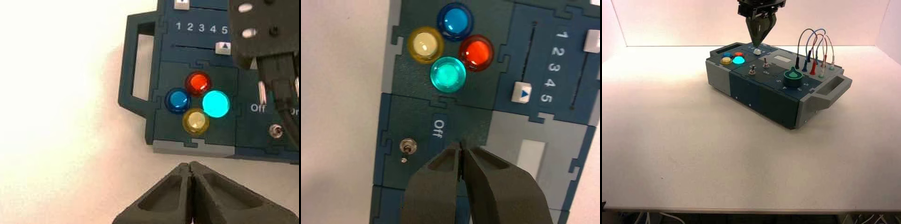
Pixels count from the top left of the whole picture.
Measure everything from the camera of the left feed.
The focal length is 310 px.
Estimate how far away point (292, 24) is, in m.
0.180
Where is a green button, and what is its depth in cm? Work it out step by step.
Location: (216, 103)
Endpoints: (201, 104), (230, 104)
Apparent size = 230 - 201 = 29 px
Actual size: about 3.5 cm
Depth = focal length * actual size / apparent size = 310 * 3.5 / 29 = 37.4 cm
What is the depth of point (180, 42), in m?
0.395
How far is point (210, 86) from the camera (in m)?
0.384
